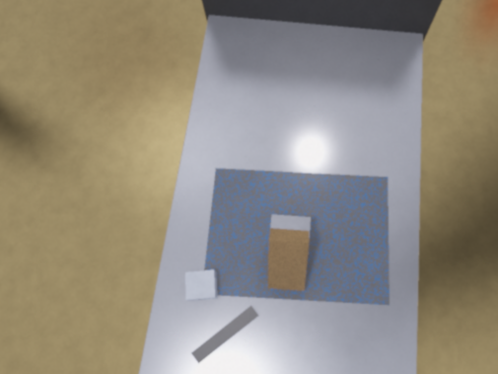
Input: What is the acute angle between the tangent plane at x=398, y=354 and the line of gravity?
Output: 90 deg
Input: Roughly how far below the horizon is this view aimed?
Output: 68 deg
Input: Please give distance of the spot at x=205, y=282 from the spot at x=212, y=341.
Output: 13.7 centimetres
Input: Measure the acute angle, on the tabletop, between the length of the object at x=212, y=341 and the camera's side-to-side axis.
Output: 37 deg
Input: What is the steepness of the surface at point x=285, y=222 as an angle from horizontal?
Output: 0 deg
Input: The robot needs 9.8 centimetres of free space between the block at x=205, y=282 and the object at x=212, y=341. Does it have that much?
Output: nope
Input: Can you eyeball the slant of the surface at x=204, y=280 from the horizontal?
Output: 0 deg
